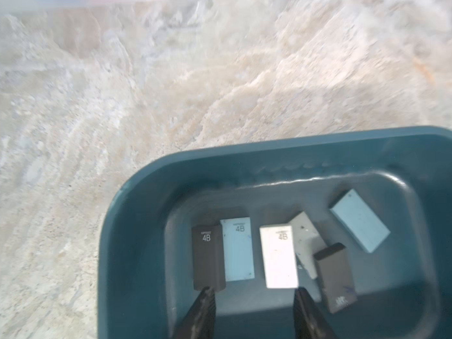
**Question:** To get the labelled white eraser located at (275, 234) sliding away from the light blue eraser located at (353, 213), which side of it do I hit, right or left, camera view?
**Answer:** right

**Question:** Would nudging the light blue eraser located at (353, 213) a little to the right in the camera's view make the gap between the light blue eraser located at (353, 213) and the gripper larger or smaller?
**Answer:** larger

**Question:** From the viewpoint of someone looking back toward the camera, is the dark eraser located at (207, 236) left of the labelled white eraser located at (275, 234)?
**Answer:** no

